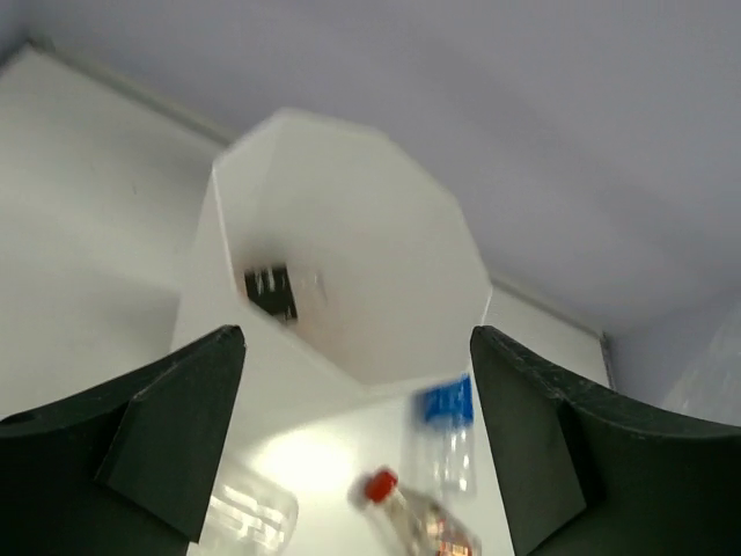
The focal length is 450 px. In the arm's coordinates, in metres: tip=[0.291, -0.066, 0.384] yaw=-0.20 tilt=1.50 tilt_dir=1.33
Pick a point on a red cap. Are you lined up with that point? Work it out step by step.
Red cap: pixel (384, 481)
Spot straight below the gripper: (157, 500)
Offset right in the picture ≈ 0.228 m
Offset up in the picture ≈ 0.034 m
Picture right, in the arm's axes = (cos(yaw), sin(yaw)) = (cos(-0.20), sin(-0.20)) = (0.980, -0.199)
Picture up, in the arm's axes = (-sin(yaw), cos(yaw)) = (0.199, 0.980)
Move = offset right · picture right + offset up · picture up = 0.228 · (0.980, -0.199) + 0.034 · (0.199, 0.980) = (0.230, -0.012) m
New position = tip + move = (0.291, -0.066) + (0.230, -0.012) = (0.521, -0.078) m
Length of the move = √(0.230² + (-0.012)²) = 0.230 m
Lined up (within 0.02 m)? 0.230 ≥ 0.02, so no
